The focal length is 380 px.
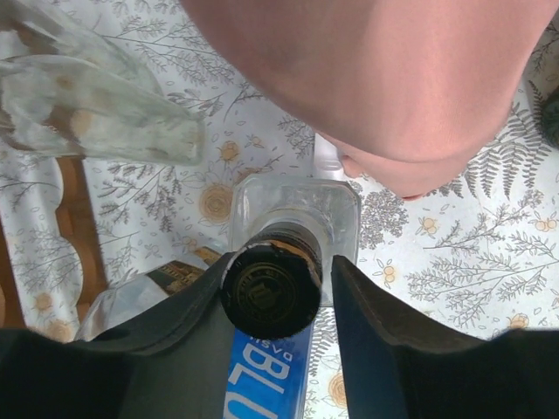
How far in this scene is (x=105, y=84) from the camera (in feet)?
0.719

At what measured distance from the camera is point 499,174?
0.352 meters

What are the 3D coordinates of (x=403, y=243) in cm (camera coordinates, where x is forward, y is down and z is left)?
(37.0, 3.4, -12.3)

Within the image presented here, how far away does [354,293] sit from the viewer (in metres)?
0.099

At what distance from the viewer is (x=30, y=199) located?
421 mm

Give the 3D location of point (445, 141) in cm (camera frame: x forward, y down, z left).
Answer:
(11.8, -2.2, -5.3)

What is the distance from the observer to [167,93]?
0.390 metres

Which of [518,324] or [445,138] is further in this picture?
[518,324]

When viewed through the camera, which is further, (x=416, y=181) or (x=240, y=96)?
(x=240, y=96)

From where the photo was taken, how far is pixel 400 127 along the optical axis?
110 mm

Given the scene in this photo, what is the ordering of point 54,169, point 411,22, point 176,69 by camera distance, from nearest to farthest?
point 411,22
point 176,69
point 54,169

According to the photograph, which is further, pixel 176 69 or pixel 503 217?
pixel 176 69

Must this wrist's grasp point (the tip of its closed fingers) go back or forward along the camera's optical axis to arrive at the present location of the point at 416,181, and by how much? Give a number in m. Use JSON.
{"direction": "forward", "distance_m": 0.140}

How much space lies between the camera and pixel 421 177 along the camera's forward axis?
0.281 m

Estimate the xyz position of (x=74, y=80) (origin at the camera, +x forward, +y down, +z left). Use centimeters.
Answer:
(19.8, -6.7, 10.6)

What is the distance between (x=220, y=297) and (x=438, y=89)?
0.084 metres

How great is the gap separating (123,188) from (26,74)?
233 mm

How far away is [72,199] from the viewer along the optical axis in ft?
1.275

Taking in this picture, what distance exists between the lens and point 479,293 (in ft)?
1.192

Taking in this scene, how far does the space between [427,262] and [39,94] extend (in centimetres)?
33.9

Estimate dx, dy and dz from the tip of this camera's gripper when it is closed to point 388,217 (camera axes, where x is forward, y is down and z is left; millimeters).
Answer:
(221, -12, -105)

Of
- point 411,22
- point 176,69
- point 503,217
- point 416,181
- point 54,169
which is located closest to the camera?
point 411,22

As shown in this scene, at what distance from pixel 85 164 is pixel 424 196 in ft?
1.165

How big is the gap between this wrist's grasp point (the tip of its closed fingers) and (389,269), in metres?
0.252

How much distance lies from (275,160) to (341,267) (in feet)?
0.882

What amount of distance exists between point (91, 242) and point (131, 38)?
215 mm

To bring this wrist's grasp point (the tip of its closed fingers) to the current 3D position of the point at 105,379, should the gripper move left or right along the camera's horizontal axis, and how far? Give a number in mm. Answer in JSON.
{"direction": "left", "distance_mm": 21}
